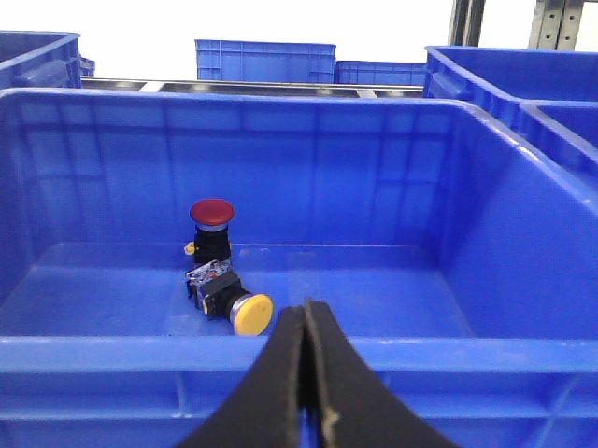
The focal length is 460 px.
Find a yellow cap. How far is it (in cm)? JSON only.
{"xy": [254, 315], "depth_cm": 37.2}
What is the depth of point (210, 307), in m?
0.39
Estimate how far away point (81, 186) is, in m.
0.45
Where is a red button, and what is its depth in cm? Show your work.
Position in the image: (208, 212)
Edge pixels: (190, 212), (234, 212)
Size in pixels = 234 − 190 = 44 px
Real size ≈ 3.8 cm
Distance from the camera = focal length × real size / size in pixels = 460 × 3.8 / 44 = 39.7 cm
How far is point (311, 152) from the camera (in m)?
0.44
